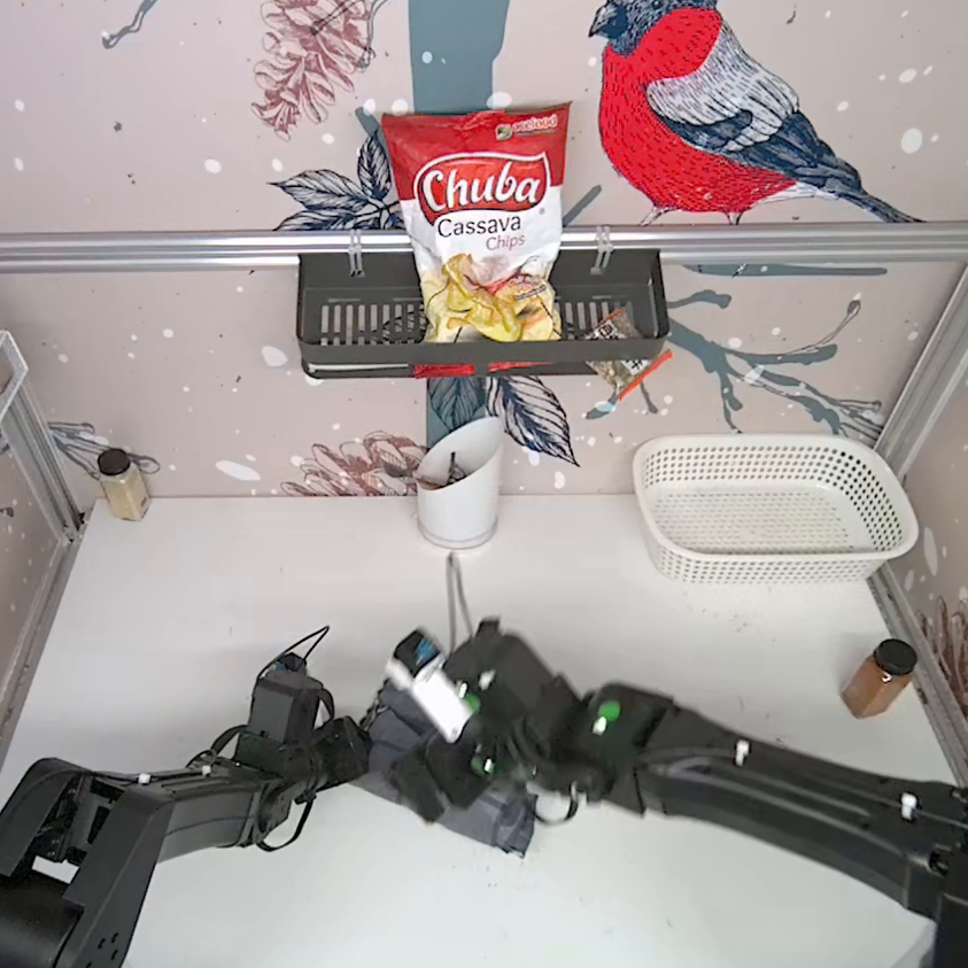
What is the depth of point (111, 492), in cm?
119.2
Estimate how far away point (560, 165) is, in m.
0.836
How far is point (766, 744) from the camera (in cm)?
53.0
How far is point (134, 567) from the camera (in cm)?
122.7
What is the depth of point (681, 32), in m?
0.820
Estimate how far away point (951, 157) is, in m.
0.910
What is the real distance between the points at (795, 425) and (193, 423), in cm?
85.7
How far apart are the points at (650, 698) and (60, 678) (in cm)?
78.6
